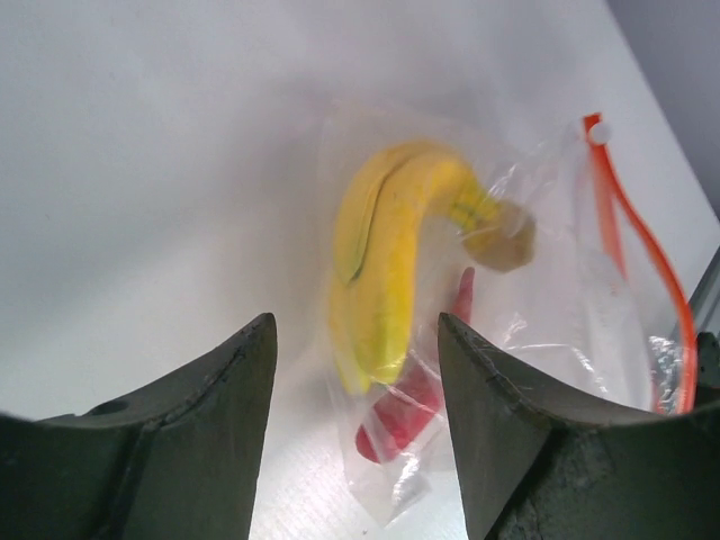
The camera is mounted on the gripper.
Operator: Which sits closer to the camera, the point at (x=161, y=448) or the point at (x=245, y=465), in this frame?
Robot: the point at (x=161, y=448)
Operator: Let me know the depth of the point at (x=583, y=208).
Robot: about 42.1 centimeters
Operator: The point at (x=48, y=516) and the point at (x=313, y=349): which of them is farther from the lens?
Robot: the point at (x=313, y=349)
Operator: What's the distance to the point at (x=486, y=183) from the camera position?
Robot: about 36.4 centimeters
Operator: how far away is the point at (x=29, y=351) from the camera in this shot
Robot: about 20.6 centimeters
